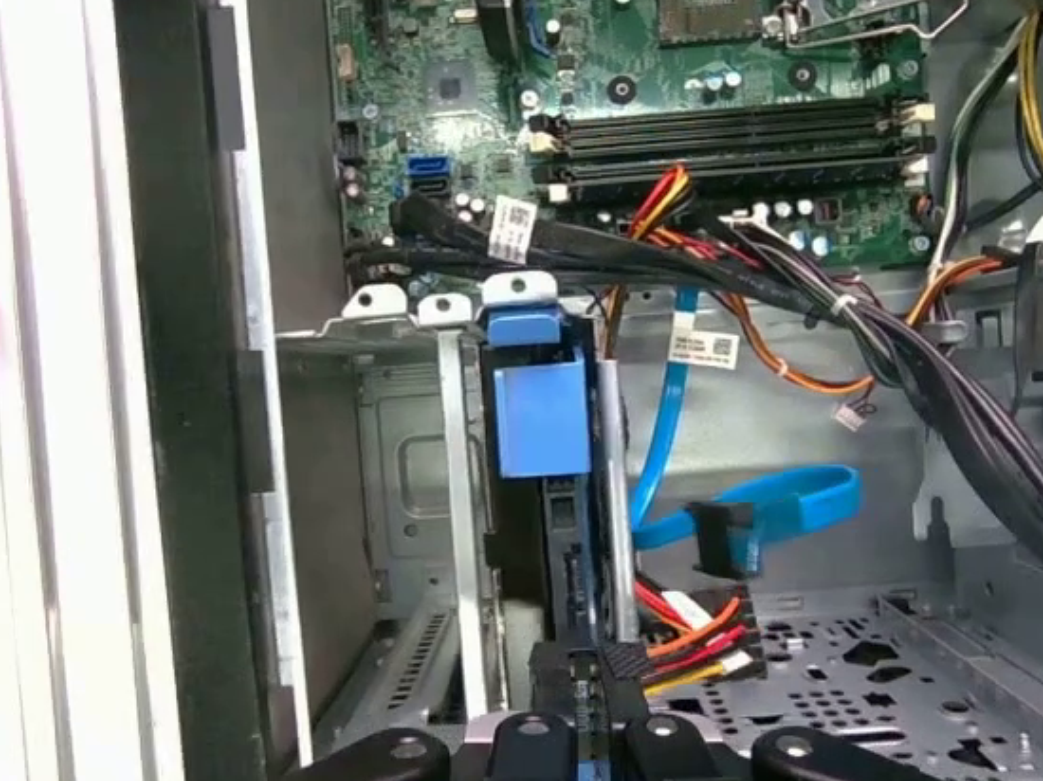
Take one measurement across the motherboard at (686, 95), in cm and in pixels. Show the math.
True size ≈ 24.2 cm
Edge pixels: (334, 95), (922, 95)
Apparent size = 922 − 334 = 588 px
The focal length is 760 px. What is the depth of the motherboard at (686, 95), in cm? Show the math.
Depth = focal length × true size ÷ apparent size = 760 × 24.2 ÷ 588 = 31.3 cm
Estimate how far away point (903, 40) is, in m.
0.307
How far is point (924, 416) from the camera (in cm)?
24.0
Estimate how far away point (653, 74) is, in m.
0.313
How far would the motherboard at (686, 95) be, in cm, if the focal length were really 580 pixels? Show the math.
Depth = focal length × true size ÷ apparent size = 580 × 24.2 ÷ 588 = 23.9 cm
